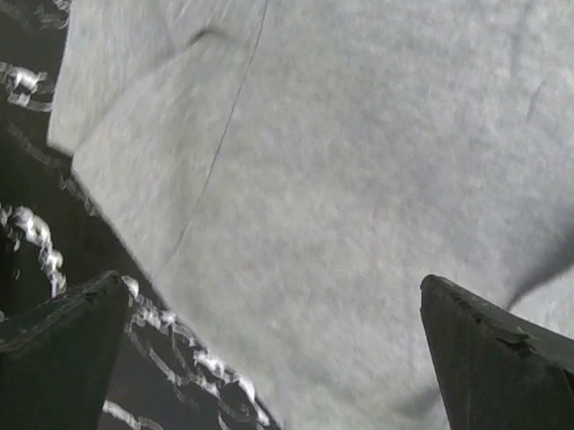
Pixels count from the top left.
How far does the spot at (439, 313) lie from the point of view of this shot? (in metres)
It's 0.138 metres away.
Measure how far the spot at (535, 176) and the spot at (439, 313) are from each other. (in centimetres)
They're about 10.1 centimetres apart.
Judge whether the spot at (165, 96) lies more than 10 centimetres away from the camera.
yep
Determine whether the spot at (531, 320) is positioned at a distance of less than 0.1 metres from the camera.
nope
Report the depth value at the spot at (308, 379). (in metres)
The spot at (308, 379) sits about 0.275 metres away.
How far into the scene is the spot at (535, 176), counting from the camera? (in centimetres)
20.7 centimetres or so.
